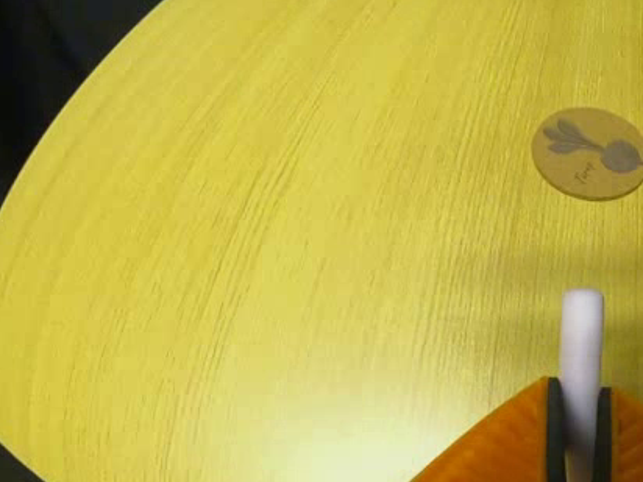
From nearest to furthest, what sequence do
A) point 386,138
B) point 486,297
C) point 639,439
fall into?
point 639,439, point 486,297, point 386,138

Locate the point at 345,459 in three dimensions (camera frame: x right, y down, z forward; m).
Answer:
(-0.001, 0.135, 0.260)

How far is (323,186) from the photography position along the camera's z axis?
35.0cm

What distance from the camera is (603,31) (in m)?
0.374

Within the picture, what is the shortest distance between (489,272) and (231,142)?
9.02 inches

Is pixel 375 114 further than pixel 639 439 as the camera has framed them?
Yes

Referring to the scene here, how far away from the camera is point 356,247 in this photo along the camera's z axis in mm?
320

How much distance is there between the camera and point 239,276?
0.331m

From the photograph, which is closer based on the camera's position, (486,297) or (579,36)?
(486,297)

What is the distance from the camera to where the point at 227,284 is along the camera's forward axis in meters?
0.331

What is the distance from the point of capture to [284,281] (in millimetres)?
321

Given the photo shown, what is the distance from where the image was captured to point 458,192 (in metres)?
0.321

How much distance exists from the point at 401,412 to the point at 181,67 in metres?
0.392

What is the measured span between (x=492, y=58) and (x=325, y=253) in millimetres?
235

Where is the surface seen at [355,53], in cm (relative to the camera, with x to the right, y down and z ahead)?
(1.8, -18.1, 41.5)

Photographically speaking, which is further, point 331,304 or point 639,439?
point 331,304

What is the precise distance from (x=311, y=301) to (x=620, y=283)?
0.191 m

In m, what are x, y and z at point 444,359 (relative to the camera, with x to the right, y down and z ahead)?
(0.064, 0.076, 0.271)

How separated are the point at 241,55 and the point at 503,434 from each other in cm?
43.4

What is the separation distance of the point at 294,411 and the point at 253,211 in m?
0.151

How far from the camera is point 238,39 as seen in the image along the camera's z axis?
1.523 ft

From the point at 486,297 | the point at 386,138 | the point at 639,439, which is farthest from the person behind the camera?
the point at 386,138

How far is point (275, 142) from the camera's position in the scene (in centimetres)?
38.1
